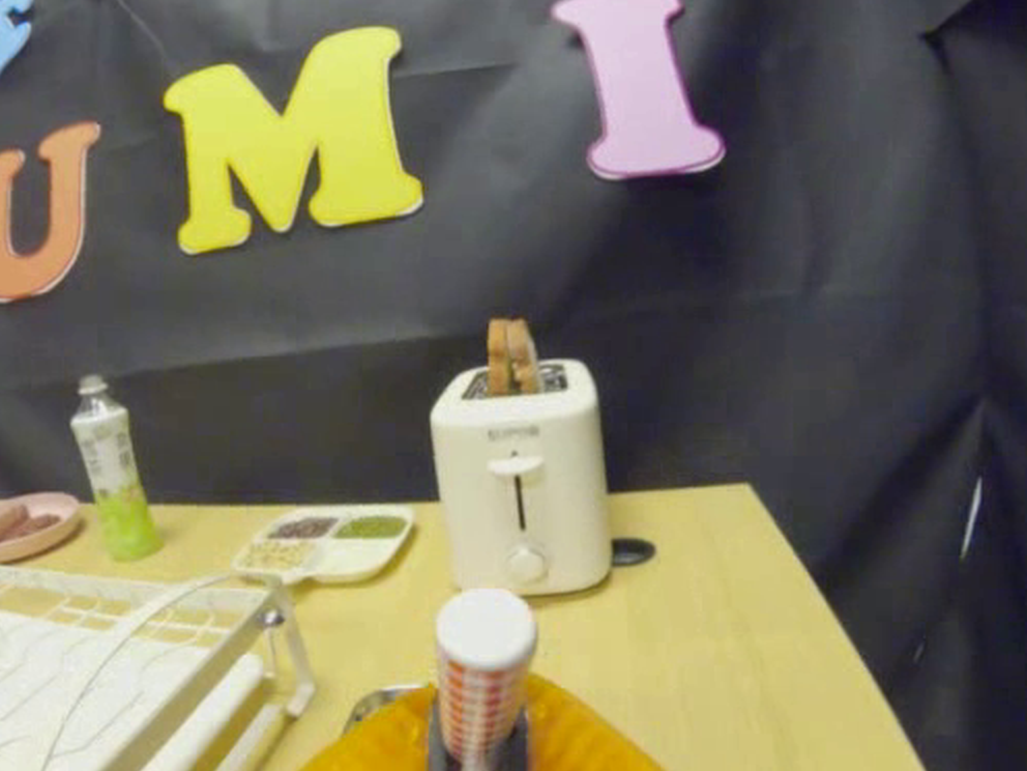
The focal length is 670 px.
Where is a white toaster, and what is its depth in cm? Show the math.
Position in the image: (520, 475)
Edge pixels: (440, 490), (602, 470)
Apparent size = sqrt((602 - 440)^2 + (490 - 470)^2) = 163 px
Physical size: about 11.6 cm
Distance = focal length * physical size / apparent size = 670 * 11.6 / 163 = 47.7 cm
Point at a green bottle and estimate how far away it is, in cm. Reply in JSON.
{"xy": [125, 523], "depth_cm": 61.9}
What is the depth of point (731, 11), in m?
0.630
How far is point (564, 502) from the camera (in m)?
0.460
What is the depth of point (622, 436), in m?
0.793
